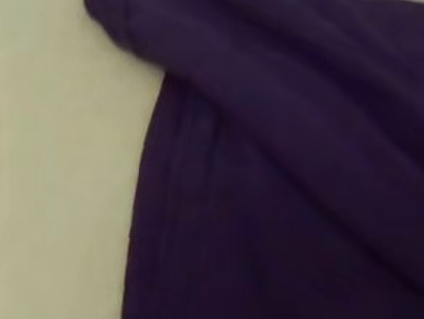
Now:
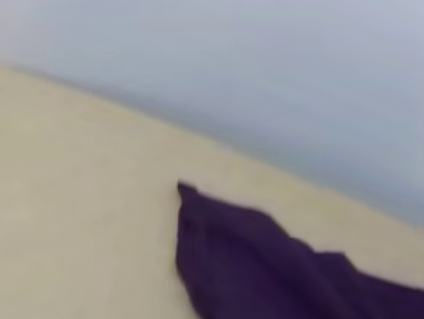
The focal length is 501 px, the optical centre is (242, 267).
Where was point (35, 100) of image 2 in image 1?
out of view
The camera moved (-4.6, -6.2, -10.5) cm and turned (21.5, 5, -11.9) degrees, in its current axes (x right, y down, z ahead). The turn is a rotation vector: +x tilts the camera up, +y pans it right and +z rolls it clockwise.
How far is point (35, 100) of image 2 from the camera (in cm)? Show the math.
Same point in image 1: out of view, so can't triangulate
Estimated depth ≈ 47.0 cm
